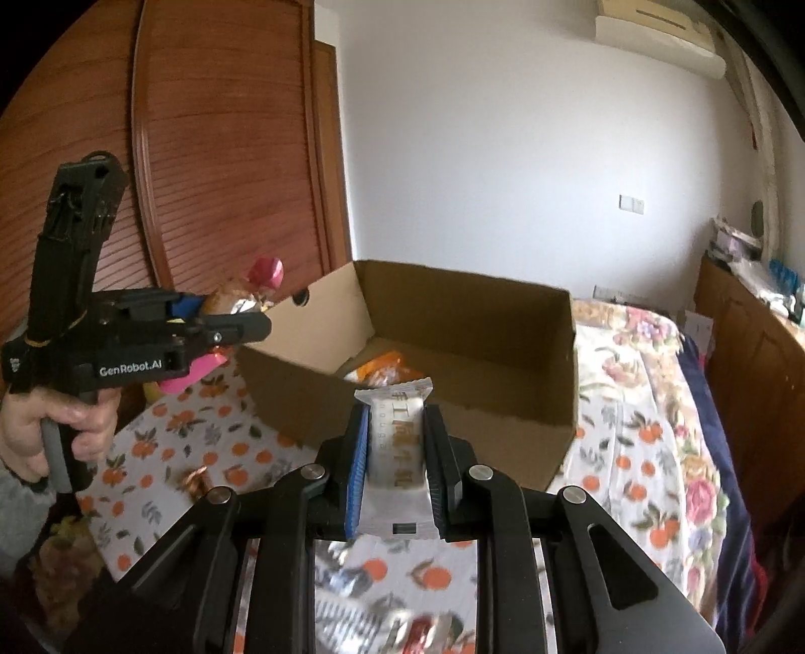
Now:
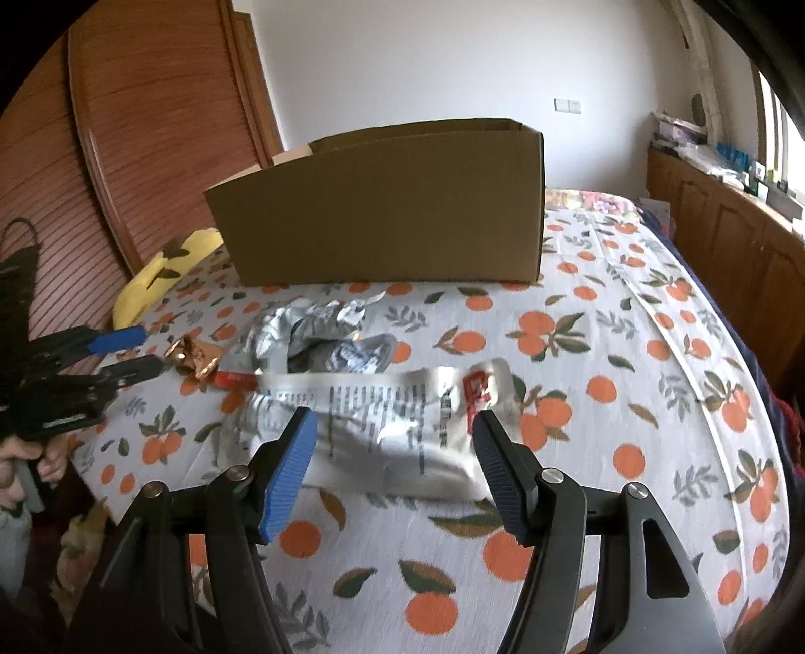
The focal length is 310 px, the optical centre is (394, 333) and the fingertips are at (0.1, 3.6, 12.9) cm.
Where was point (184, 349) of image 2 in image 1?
[198, 484]
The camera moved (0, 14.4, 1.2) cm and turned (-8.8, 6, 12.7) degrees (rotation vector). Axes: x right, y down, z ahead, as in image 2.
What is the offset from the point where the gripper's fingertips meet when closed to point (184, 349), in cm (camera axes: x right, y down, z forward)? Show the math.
In image 1: (198, 484)
Lens distortion: too large to triangulate
Estimated depth ≈ 22.6 cm
Right of the camera ≈ -18.4 cm
Down from the camera ≈ 1.4 cm
Offset = (right, down, depth) - fingertips = (-18.4, 1.4, 22.6) - (0.1, 3.6, 12.9) = (-18.5, -2.2, 9.7) cm
Is that point where the fingertips would close? no
